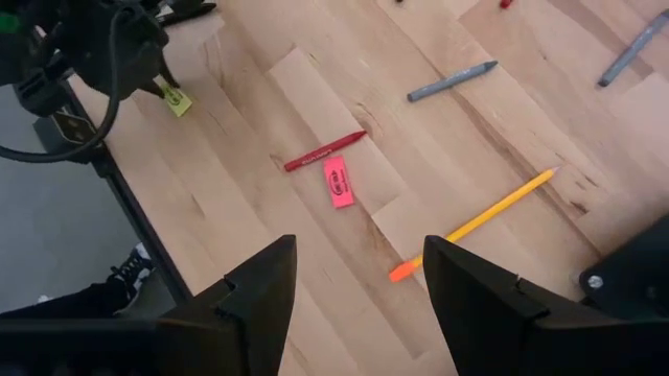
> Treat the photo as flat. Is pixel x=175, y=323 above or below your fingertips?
below
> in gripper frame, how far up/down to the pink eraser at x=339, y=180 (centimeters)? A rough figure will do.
down: 5 centimeters
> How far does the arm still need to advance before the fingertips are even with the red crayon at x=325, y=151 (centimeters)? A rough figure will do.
23 centimeters
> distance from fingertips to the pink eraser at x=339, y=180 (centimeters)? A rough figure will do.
22 centimeters
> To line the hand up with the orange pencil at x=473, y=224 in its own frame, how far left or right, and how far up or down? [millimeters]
right: 115 millimeters, down: 78 millimeters
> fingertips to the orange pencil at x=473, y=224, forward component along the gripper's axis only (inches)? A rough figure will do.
7 inches
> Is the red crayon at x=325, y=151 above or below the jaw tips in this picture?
above
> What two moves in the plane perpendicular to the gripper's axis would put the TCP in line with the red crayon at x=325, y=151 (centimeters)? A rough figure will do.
left: 2 centimeters, down: 3 centimeters
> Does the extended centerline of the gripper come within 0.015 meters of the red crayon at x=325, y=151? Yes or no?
no
